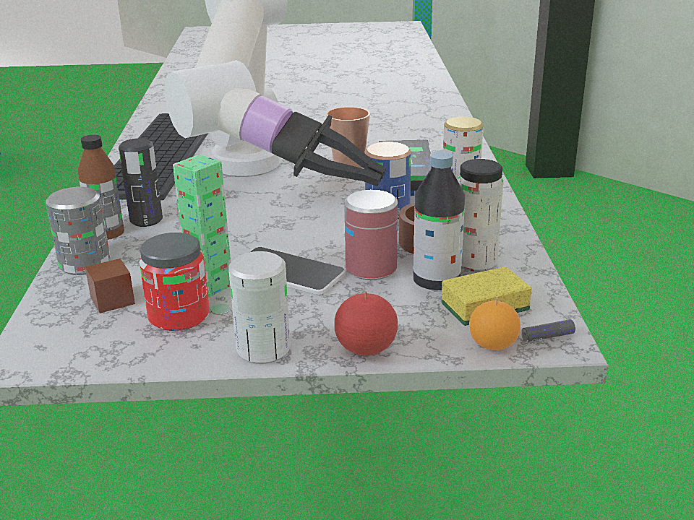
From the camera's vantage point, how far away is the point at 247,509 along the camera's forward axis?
192.1 cm

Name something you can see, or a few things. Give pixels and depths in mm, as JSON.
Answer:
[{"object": "can", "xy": [140, 182], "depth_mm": 1303}, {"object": "battery", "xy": [548, 330], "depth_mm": 1027}]

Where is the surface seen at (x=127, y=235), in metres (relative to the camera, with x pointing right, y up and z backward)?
(-0.346, 0.038, -1.315)

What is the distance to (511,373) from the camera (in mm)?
988

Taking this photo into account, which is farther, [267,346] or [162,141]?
[162,141]

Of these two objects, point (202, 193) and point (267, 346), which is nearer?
point (267, 346)

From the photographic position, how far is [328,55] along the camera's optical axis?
2288 mm

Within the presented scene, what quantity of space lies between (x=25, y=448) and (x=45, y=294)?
113.0 centimetres

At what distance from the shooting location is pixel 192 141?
164.8 centimetres

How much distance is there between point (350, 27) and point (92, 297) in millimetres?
1699

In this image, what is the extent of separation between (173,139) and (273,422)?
2.857ft

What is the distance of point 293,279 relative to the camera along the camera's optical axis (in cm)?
116.5

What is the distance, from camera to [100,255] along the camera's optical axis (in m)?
1.203

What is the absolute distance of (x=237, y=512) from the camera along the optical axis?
191.3cm

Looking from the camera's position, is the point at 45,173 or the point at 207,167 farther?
the point at 45,173

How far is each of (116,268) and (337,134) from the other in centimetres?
36.9

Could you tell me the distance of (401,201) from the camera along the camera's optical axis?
1.337 meters

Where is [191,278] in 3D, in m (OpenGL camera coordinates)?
(-0.194, -0.023, -1.038)
